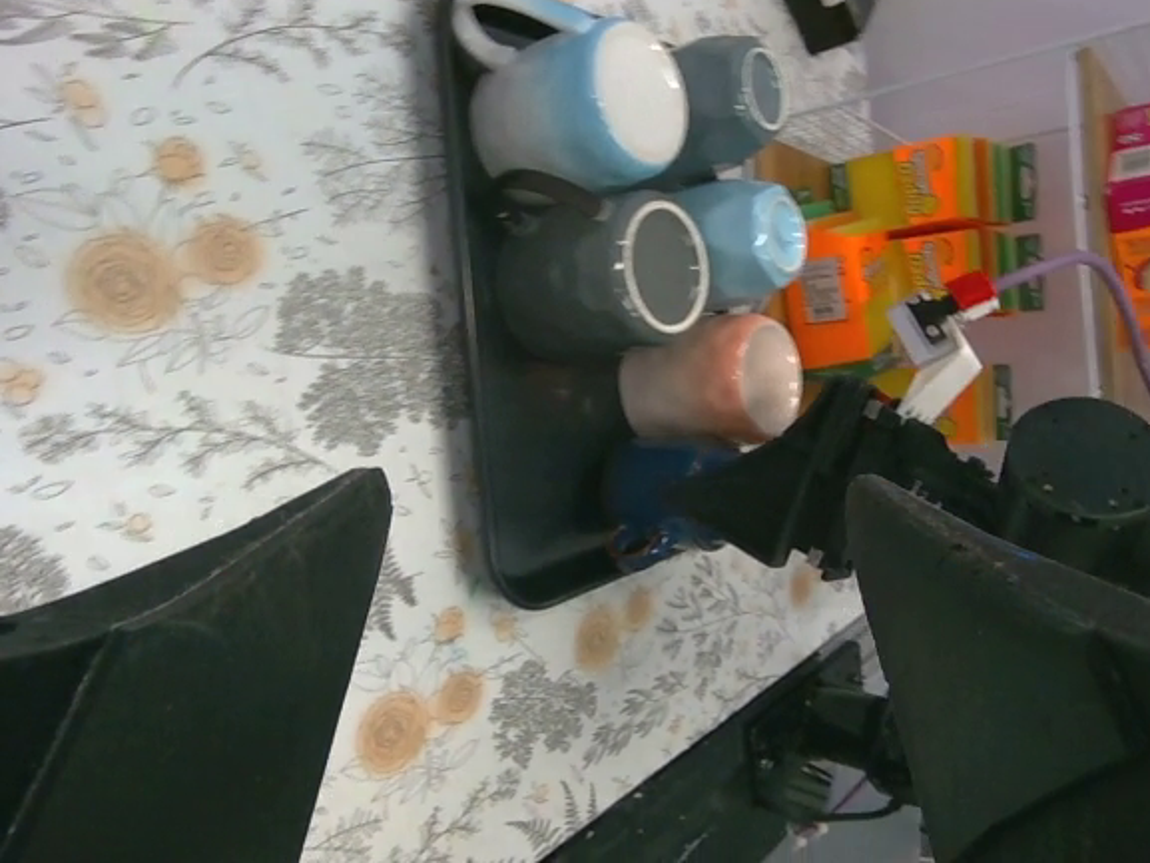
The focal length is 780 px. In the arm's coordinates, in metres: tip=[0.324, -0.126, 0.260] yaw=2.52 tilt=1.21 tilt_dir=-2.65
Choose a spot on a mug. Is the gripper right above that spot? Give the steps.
Mug: at (582, 106)
Where the gripper would land: (154, 482)
Gap right in the picture ≈ 0.146 m
Gap up in the picture ≈ 0.184 m
Picture right, in the arm's axes = (cos(yaw), sin(yaw)) = (cos(2.52), sin(2.52)) = (-0.813, 0.582)
Picture up, in the arm's axes = (-sin(yaw), cos(yaw)) = (-0.582, -0.813)
Move = gap right × picture right + gap up × picture up = 0.146 × (-0.813, 0.582) + 0.184 × (-0.582, -0.813) = (-0.226, -0.065) m
Goal = tip + move = (0.324, -0.126) + (-0.226, -0.065) = (0.098, -0.191) m
Length of the move = √((-0.226)² + (-0.065)²) = 0.235 m
Lined up (within 0.02 m)? 0.235 ≥ 0.02, so no
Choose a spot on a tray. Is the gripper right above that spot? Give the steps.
Tray: at (547, 419)
Where the gripper would land: (154, 482)
Gap right in the picture ≈ 0.209 m
Gap up in the picture ≈ 0.040 m
Picture right, in the arm's axes = (cos(yaw), sin(yaw)) = (cos(2.52), sin(2.52)) = (-0.813, 0.582)
Picture up, in the arm's axes = (-sin(yaw), cos(yaw)) = (-0.582, -0.813)
Move = gap right × picture right + gap up × picture up = 0.209 × (-0.813, 0.582) + 0.040 × (-0.582, -0.813) = (-0.193, 0.089) m
Goal = tip + move = (0.324, -0.126) + (-0.193, 0.089) = (0.131, -0.037) m
Length of the move = √((-0.193)² + 0.089²) = 0.213 m
Lined up (within 0.02 m)? 0.213 ≥ 0.02, so no
